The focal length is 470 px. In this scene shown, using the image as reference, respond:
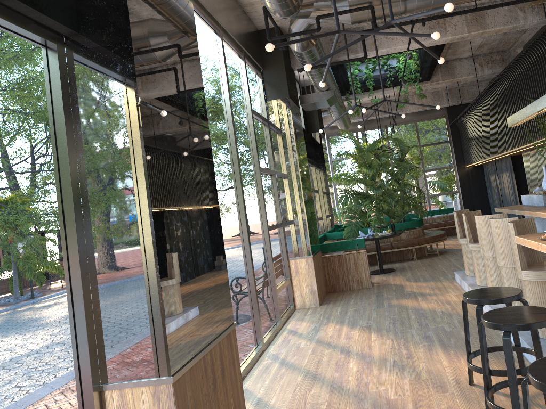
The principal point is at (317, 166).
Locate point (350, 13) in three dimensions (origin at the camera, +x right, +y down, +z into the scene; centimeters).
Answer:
(34, -167, 515)

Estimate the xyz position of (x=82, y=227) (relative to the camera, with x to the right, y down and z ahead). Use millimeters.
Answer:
(-1220, 314, 2456)

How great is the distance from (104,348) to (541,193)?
613cm

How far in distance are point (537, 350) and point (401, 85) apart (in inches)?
215

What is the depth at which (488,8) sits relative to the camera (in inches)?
195

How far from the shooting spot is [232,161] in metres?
5.42

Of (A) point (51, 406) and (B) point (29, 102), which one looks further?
(B) point (29, 102)

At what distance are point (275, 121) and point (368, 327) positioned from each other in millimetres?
3454

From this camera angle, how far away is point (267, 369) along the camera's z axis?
464 centimetres

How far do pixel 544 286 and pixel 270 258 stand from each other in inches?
137

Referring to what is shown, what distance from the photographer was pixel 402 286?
25.5 ft

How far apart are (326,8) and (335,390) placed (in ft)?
12.8

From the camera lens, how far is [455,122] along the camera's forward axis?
1495cm

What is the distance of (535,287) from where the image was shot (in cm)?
395

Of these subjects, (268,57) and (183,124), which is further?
(268,57)

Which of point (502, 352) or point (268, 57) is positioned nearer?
point (502, 352)

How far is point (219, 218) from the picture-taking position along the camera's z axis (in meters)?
3.41

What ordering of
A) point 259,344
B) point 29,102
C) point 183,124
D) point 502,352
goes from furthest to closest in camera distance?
point 259,344 > point 502,352 > point 183,124 > point 29,102

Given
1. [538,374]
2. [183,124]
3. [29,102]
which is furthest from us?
[183,124]

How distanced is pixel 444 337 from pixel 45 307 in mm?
3825

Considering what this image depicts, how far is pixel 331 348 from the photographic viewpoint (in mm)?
5011

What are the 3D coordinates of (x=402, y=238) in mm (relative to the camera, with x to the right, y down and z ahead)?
(1958, 1656, 10930)

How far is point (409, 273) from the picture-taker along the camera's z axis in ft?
29.2
